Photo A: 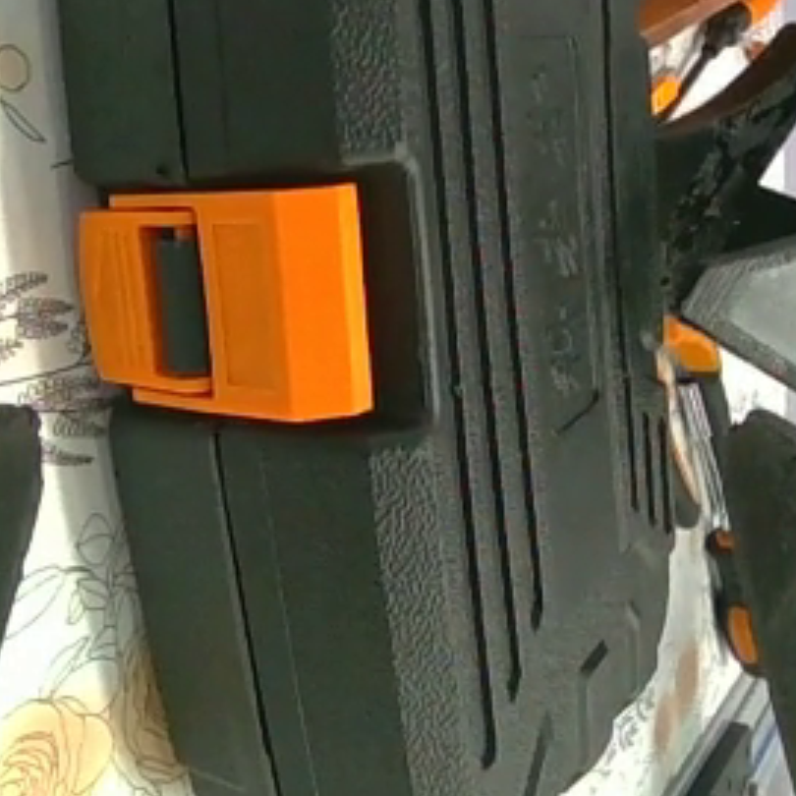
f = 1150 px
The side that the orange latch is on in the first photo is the left.
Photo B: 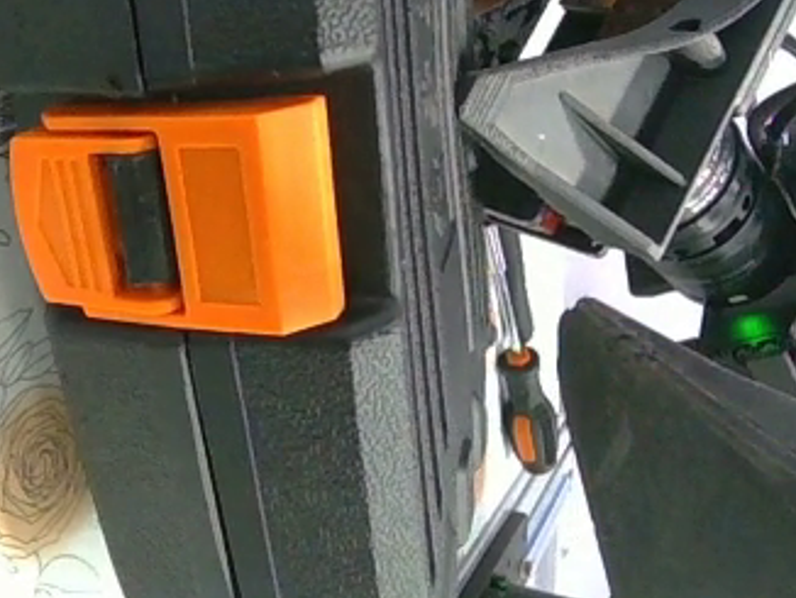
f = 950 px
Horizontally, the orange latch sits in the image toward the left.
